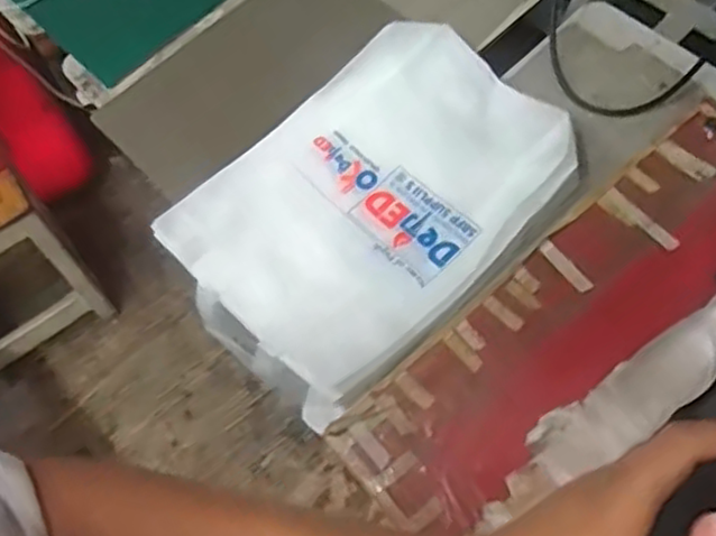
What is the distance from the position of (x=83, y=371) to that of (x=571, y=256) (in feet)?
4.167

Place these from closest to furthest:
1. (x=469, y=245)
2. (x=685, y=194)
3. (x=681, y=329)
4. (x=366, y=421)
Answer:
(x=681, y=329) → (x=366, y=421) → (x=685, y=194) → (x=469, y=245)

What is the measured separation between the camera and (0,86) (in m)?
1.409

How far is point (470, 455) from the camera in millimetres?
547

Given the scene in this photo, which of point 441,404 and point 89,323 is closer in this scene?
point 441,404

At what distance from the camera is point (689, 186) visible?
0.636m

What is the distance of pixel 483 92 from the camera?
0.857m

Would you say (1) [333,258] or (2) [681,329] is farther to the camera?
(1) [333,258]

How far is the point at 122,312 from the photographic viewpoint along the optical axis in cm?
160.3

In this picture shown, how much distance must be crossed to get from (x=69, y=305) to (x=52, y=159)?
0.362m

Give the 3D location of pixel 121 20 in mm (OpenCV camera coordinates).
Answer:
(-333, -349, 1038)

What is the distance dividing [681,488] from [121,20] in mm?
978

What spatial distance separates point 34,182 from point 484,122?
122.1 cm

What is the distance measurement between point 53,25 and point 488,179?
664 mm

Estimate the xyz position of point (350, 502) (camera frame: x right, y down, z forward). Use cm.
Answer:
(-0.6, 18.2, 57.0)

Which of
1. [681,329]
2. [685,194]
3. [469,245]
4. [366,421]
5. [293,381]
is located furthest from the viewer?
[293,381]

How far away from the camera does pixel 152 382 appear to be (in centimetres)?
156.3

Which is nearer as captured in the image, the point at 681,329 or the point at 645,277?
the point at 681,329

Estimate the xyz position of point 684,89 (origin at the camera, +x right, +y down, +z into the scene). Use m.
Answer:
(0.378, -0.207, 0.854)

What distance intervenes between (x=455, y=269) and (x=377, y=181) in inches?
5.67

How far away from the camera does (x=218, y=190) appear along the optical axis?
2.703 feet

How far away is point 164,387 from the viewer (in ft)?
5.111

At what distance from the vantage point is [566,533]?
30.9cm
